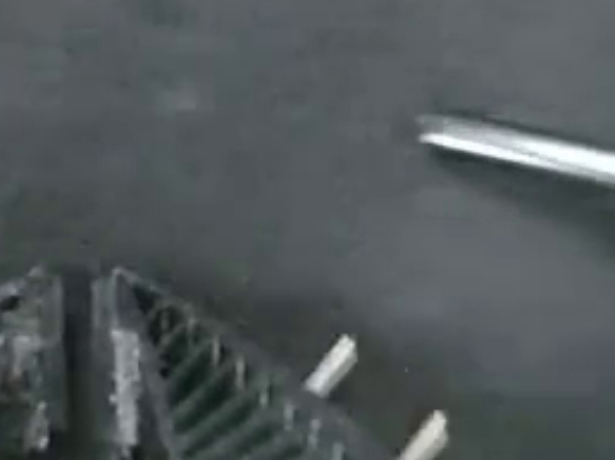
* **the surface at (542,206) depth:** 12.7 cm.
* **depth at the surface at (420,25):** 12.3 cm.
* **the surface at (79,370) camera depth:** 12.0 cm.
